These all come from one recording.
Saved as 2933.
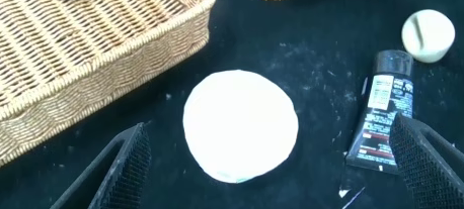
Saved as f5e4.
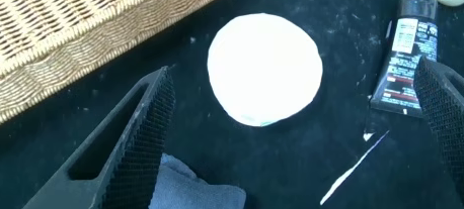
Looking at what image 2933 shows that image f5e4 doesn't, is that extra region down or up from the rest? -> up
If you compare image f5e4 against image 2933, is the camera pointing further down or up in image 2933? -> up
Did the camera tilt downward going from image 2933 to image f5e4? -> yes
